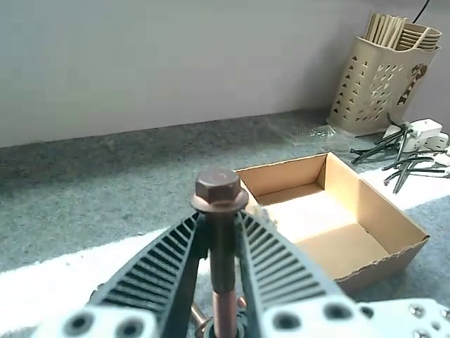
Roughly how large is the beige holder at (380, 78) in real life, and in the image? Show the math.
True size ≈ 17.4 cm
Edges: (363, 135), (395, 50)
Size in pixels = sqrt((395 - 363)^2 + (135 - 50)^2) = 91 px
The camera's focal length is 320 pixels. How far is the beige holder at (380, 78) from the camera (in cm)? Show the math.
Depth = focal length * true size / size in pixels = 320 * 17.4 / 91 = 61.2 cm
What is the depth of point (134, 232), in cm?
35.0
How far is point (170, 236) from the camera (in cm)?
11.2
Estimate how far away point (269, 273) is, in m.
0.091
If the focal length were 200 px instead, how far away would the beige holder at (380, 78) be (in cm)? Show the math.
Depth = focal length * true size / size in pixels = 200 * 17.4 / 91 = 38.2 cm
